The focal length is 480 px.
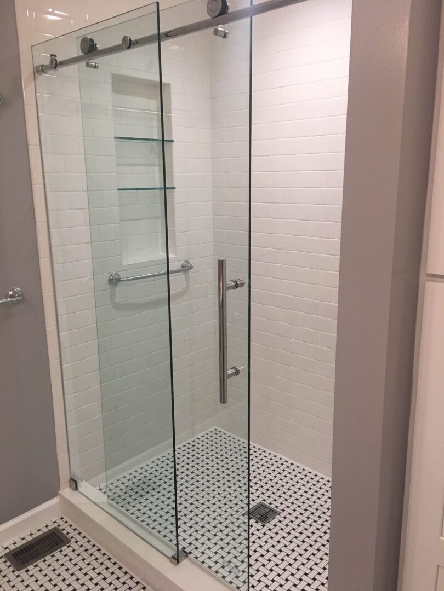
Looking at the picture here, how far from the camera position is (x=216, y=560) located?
1824 mm

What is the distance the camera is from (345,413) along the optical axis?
3.74 ft

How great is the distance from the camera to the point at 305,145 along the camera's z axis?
2.39 metres

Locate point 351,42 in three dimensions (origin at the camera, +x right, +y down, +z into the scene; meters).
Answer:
(0.27, -0.54, 1.02)

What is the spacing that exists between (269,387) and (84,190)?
1.48 m

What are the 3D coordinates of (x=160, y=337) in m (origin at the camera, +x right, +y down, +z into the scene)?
(-0.25, 0.17, 1.94)

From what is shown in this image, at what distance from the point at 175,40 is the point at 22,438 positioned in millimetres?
1765

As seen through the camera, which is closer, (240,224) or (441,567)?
(441,567)

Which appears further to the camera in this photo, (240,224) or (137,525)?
(137,525)

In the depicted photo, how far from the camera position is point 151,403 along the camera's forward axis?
80.2 inches

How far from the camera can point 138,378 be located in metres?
2.09

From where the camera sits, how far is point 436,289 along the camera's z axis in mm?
1090

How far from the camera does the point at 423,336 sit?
112 cm

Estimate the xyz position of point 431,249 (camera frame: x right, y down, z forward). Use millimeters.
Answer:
(472, -103, 1085)

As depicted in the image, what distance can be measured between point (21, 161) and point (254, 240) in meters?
1.26

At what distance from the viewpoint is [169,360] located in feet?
6.14

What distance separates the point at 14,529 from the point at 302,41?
262cm

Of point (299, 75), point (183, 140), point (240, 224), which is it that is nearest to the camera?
point (240, 224)

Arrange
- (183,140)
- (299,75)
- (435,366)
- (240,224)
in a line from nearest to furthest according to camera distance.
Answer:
(435,366)
(240,224)
(183,140)
(299,75)

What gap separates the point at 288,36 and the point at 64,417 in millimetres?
2138

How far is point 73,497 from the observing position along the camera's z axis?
2.28 metres

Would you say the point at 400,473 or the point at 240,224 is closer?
the point at 400,473

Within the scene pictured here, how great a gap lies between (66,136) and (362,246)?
1514mm
